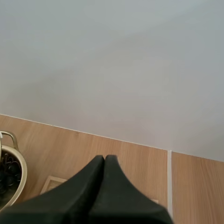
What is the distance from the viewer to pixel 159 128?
1.496 ft

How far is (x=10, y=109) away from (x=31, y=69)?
194 mm

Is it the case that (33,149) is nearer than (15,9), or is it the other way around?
(15,9)

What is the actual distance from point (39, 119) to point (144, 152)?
1.037 feet

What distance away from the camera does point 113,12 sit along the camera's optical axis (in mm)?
273

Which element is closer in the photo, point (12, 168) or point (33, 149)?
point (12, 168)

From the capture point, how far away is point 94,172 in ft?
0.29

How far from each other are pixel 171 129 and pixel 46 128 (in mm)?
350

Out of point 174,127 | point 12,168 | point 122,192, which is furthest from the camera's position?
point 174,127

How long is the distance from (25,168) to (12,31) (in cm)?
26.5

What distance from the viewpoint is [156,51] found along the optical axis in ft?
0.99

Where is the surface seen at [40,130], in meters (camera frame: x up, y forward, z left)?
(-0.053, 0.534, 0.204)

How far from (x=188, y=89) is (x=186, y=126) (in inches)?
4.57

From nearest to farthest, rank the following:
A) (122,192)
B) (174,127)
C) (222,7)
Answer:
(122,192) → (222,7) → (174,127)

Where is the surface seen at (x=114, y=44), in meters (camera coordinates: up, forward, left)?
(0.116, 0.311, -0.004)

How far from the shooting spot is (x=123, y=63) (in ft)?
1.10

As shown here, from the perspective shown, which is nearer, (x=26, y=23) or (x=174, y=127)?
(x=26, y=23)

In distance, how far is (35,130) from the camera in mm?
533

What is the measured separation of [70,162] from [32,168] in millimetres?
90

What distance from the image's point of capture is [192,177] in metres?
0.47

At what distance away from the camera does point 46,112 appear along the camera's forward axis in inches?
19.85

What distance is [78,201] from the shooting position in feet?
0.19

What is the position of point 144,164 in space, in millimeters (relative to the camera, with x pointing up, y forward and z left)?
(-142, 488, -88)
